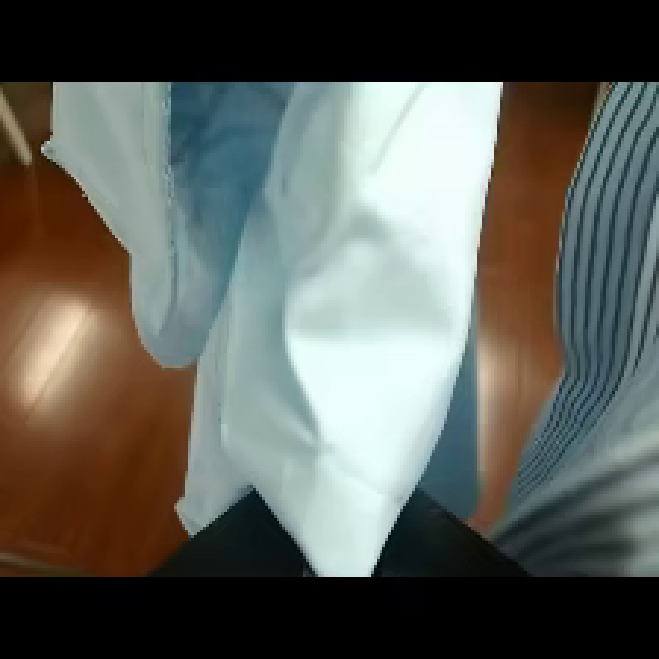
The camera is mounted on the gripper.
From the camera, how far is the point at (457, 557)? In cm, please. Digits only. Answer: 10.9
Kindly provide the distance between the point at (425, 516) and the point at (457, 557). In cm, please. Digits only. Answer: 1.8
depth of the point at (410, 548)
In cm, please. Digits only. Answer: 11.6
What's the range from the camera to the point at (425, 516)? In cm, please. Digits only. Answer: 12.7
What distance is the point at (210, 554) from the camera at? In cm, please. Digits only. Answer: 11.0
